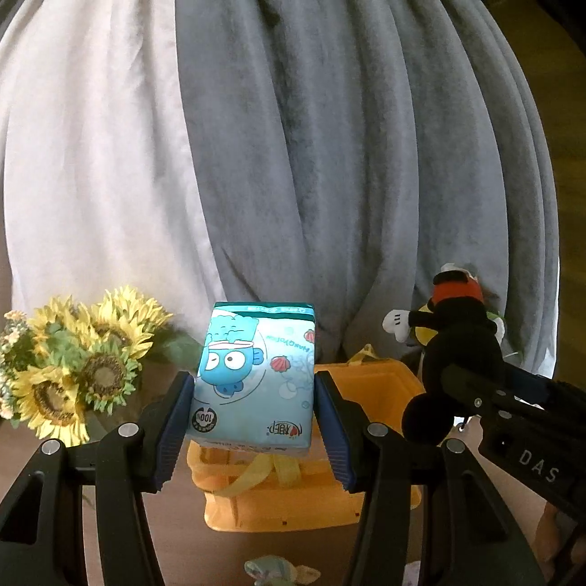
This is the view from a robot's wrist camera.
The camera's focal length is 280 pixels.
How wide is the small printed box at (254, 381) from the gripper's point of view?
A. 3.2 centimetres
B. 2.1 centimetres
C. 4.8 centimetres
C
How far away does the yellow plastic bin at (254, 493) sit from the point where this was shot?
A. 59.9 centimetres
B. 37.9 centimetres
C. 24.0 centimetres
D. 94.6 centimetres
C
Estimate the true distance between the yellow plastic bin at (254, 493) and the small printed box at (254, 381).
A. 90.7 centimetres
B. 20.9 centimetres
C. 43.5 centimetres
B
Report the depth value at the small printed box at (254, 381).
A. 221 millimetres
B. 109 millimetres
B
